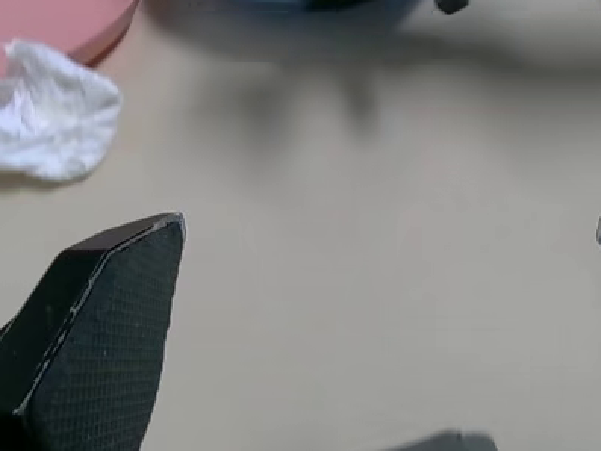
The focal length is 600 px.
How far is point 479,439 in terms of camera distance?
0.156m

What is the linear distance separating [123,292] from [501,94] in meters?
0.245

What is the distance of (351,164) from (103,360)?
7.90 inches

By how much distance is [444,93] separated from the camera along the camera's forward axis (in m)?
0.286

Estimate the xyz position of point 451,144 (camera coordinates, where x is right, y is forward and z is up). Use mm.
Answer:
(68, 263, 36)

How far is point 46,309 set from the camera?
0.225 feet

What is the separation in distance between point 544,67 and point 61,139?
23.7cm

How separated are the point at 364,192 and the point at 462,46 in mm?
115

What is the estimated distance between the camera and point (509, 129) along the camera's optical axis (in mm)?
265

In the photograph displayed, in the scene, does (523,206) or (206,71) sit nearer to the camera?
(523,206)

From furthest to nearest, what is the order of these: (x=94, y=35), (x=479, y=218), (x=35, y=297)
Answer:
(x=94, y=35), (x=479, y=218), (x=35, y=297)

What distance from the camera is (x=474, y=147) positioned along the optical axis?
260mm

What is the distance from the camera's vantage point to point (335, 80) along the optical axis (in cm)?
30.2

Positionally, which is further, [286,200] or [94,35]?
[94,35]

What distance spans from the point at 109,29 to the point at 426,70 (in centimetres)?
17.5

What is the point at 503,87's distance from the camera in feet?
0.930

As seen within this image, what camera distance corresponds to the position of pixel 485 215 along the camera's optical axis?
0.774 feet

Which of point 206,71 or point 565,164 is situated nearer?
point 565,164

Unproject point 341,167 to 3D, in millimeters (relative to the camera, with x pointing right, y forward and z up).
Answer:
(18, 263, 26)

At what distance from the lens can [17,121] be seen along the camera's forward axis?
0.918 ft

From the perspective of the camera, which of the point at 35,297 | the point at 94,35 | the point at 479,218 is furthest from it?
the point at 94,35

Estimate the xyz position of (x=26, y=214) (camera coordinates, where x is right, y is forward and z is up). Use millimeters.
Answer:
(-121, 272, 5)
